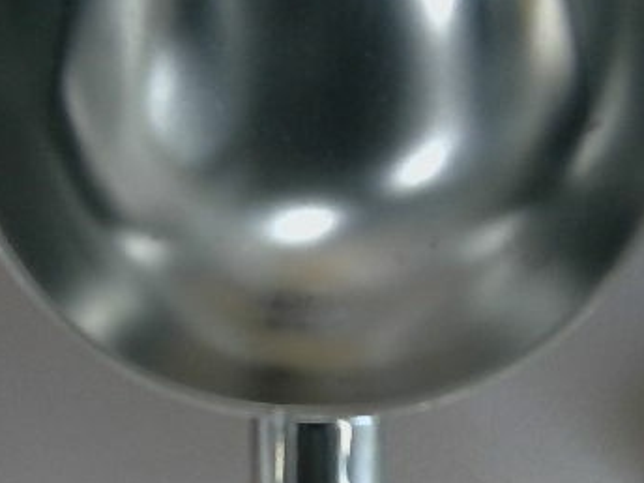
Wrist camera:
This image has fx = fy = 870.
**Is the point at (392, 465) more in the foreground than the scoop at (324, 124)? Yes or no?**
no

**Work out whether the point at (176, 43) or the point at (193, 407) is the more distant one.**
point at (193, 407)

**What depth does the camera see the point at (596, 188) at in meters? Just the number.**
0.150

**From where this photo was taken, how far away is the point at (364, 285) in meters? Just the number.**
0.125

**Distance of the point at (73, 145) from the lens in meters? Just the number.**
0.127

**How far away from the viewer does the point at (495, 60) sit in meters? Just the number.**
0.135

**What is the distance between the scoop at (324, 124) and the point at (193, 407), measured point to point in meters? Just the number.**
0.273

